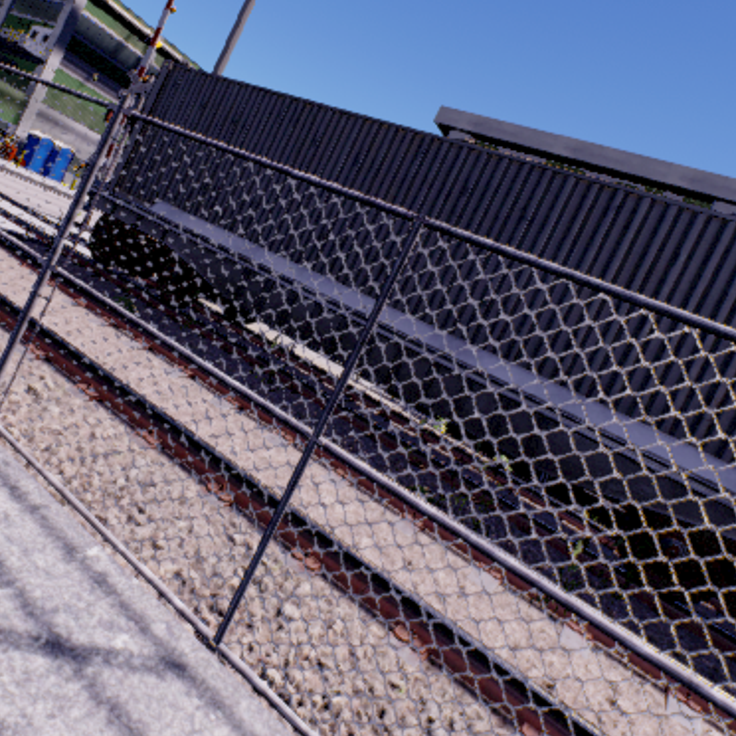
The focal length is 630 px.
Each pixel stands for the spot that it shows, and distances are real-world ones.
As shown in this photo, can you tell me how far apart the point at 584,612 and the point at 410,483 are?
5.36m

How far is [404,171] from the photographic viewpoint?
28.5 feet

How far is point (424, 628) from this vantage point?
3.84m

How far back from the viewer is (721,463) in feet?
23.2

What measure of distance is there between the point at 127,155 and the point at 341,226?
4726mm

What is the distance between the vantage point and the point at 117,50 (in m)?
46.3

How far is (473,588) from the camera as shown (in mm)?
5265

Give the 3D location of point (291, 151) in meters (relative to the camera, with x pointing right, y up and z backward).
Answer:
(-1.19, 3.38, -9.40)

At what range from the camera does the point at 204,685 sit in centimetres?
283

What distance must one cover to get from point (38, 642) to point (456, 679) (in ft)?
7.15

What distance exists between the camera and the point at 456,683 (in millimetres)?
3663

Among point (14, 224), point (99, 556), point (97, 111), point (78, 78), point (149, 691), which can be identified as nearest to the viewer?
point (149, 691)

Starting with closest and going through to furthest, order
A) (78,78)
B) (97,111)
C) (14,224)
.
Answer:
1. (14,224)
2. (78,78)
3. (97,111)

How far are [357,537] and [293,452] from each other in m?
1.48

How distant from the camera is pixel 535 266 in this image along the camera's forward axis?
2.49 m

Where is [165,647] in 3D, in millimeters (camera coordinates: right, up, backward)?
(-925, -1230, -2906)

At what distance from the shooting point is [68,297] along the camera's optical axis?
770 centimetres

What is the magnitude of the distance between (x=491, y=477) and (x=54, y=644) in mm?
8206

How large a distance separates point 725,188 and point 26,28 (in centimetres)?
4812

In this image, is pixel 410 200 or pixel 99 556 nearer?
pixel 99 556

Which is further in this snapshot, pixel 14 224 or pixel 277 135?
pixel 14 224

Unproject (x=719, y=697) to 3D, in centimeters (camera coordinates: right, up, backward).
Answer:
(101, -94, -221)

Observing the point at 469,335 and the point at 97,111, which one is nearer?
the point at 469,335
